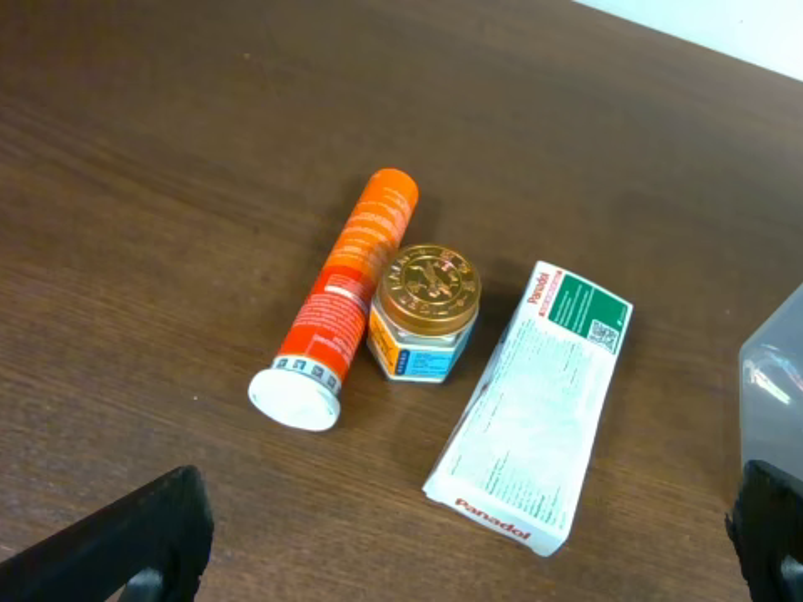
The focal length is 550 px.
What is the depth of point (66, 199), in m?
0.260
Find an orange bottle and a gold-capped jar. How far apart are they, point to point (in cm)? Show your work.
Orange bottle: at (295, 387), depth ≈ 19.7 cm
Gold-capped jar: at (425, 306), depth ≈ 20.4 cm
Gap across the image ≈ 5.5 cm
Depth gap = 20.4 - 19.7 = 0.7 cm
Distance = √(gap across the image² + depth gap²) = √(5.5² + 0.7²) = 5.5 cm
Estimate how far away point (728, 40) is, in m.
0.540
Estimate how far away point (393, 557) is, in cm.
19.5
